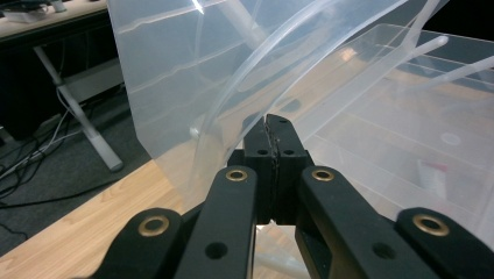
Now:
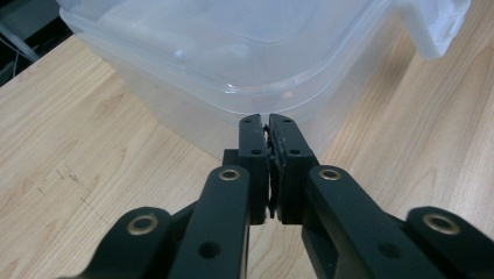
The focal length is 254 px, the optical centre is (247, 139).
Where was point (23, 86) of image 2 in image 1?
[105, 209]
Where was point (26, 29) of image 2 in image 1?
[84, 94]
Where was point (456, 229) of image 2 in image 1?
on the gripper
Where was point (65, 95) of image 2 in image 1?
hidden
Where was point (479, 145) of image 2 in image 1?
out of view
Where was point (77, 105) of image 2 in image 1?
hidden
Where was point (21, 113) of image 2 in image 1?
[101, 243]
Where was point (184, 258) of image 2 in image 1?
on the gripper
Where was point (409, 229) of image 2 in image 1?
on the gripper
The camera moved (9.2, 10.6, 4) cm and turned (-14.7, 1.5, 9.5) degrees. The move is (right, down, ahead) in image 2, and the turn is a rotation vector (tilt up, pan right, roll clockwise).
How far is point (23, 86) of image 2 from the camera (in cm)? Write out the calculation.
Same point in image 1: (105, 209)
Lens distortion: small
With the camera's turn undone = (105, 209) rotated by (14.7, -1.5, -9.5) degrees = (111, 165)
Disparity in x = 111 - 23 = 88 px
Pixels from centre = 111 - 247 = -136 px
Depth = (focal length · move right - pixels from centre · move ahead) / disparity = (254 · 9.2 - (-136) · 4) / 88 = (2336.8 - (-544)) / 88 = 2880.8 / 88 = 32.7 cm
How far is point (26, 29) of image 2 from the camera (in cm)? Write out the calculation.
Same point in image 1: (84, 94)
Lens distortion: small
With the camera's turn undone = (84, 94) rotated by (14.7, -1.5, -9.5) degrees = (51, 53)
Disparity in x = 51 - 26 = 25 px
Pixels from centre = 51 - 247 = -196 px
Depth = (focal length · move right - pixels from centre · move ahead) / disparity = (254 · 9.2 - (-196) · 4) / 25 = (2336.8 - (-784)) / 25 = 3120.8 / 25 = 124.8 cm
